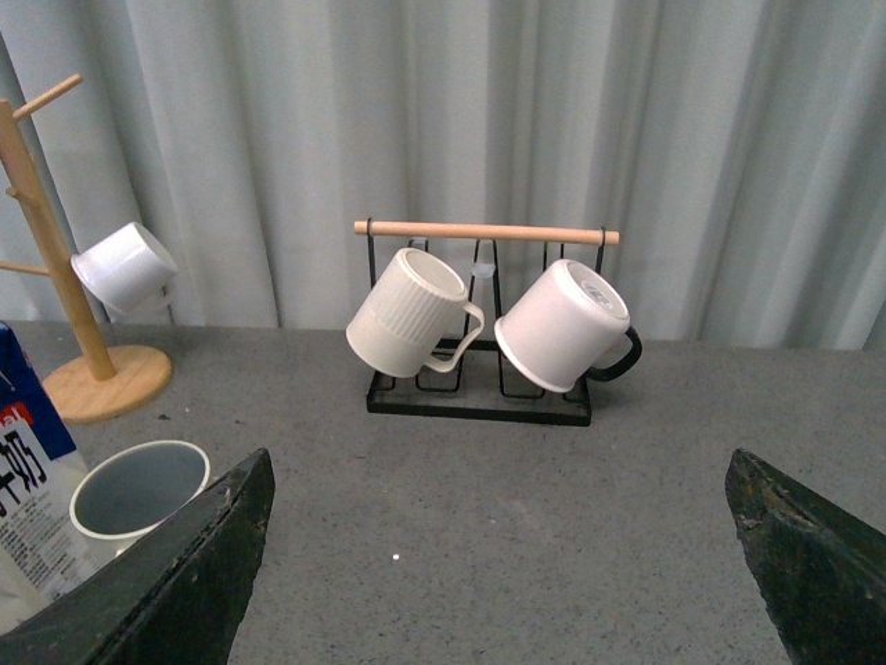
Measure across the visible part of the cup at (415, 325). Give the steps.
Real span ≈ 11.4 cm
Endpoints: (384, 373), (452, 270)
Span in the image = √((452 - 384)² + (373 - 270)²) = 123 px
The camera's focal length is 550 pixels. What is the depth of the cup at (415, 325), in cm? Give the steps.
Distance from the camera = focal length × real span / span in the image = 550 × 11.4 / 123 = 51.0 cm
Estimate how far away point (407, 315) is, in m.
0.48
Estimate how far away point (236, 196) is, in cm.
61.4
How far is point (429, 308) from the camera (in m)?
0.48
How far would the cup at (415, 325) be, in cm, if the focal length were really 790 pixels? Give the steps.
Distance from the camera = focal length × real span / span in the image = 790 × 11.4 / 123 = 73.2 cm
